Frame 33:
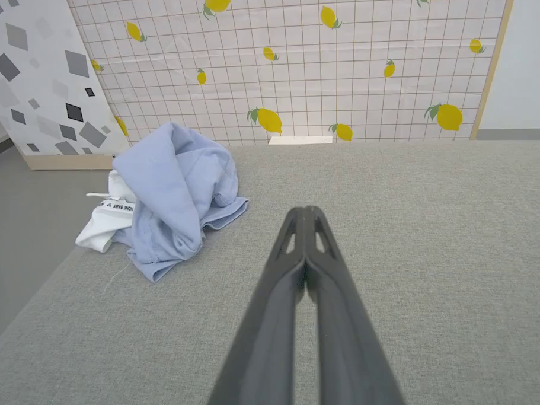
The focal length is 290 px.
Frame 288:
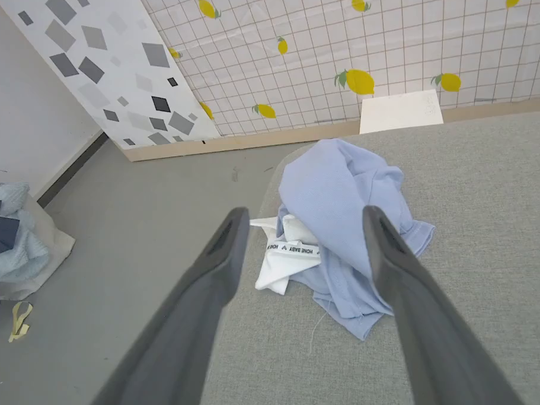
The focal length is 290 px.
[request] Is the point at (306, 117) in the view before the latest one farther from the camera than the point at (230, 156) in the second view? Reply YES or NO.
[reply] NO
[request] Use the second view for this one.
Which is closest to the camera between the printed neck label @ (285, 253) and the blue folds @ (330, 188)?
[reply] The blue folds
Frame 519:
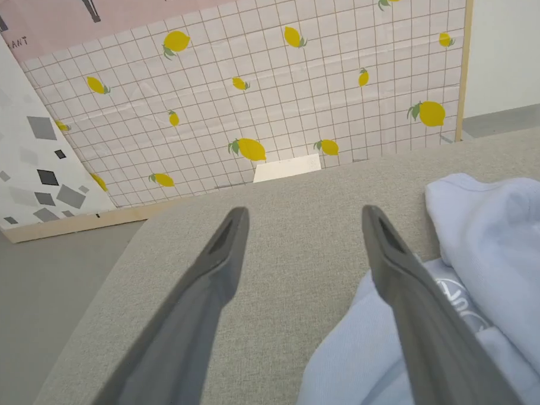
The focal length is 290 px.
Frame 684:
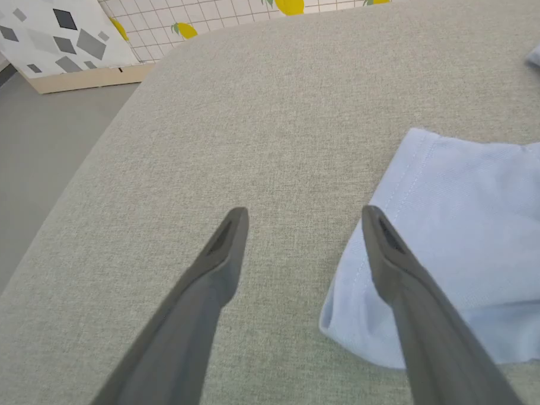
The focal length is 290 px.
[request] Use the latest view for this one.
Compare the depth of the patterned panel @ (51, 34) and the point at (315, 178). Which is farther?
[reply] The patterned panel @ (51, 34)
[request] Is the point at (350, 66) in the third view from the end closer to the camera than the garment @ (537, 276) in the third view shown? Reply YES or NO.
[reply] NO
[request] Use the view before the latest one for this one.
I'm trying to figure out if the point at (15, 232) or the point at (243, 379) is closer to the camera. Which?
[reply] The point at (243, 379)
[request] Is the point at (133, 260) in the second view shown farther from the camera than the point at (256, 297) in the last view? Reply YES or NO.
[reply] YES
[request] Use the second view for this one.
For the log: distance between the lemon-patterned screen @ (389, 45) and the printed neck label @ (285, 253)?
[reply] About 73.2 centimeters
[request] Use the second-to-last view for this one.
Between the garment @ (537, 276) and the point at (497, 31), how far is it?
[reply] About 109.7 centimeters
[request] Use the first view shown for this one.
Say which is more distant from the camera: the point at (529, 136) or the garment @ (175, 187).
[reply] The point at (529, 136)
